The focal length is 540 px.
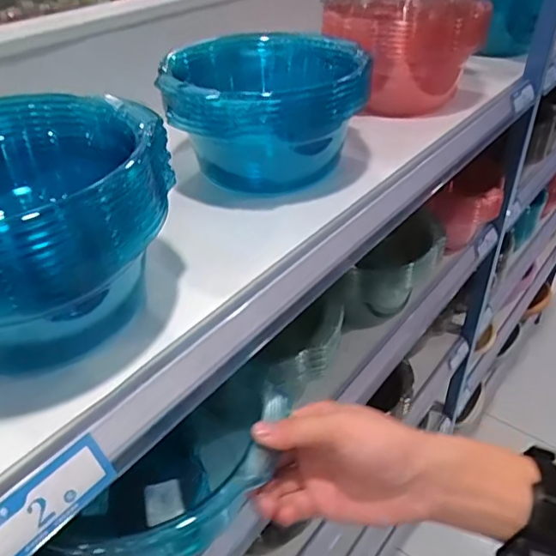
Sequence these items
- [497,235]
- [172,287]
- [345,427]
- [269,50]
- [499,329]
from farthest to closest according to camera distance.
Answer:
[499,329] > [497,235] > [269,50] > [172,287] > [345,427]

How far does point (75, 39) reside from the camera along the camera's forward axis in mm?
784

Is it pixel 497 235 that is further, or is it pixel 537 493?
pixel 497 235

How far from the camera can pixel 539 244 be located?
1.76 meters

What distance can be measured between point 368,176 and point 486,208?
0.36 metres

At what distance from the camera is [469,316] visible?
3.773 ft

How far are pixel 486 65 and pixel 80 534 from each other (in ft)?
2.92

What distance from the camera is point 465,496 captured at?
1.252ft

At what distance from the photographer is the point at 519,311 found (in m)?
1.72

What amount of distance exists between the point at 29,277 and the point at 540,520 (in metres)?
0.41

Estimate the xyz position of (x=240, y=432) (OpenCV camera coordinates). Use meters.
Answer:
(-0.044, 0.184, 0.647)

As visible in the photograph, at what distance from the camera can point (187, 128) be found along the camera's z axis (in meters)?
0.54

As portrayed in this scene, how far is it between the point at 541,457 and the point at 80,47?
2.573 feet

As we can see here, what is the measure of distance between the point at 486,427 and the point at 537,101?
1.17 m

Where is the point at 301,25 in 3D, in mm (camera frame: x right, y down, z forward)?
(37, -401, 862)

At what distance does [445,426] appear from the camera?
1357 millimetres

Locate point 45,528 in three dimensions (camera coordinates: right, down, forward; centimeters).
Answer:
(-14.1, 15.3, 33.1)

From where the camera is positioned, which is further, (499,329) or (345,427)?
(499,329)

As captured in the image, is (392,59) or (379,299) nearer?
(392,59)

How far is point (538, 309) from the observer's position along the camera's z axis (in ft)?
6.30

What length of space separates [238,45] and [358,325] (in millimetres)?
424

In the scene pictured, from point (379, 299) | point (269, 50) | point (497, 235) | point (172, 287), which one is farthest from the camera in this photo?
point (497, 235)

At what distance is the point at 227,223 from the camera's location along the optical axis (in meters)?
0.53
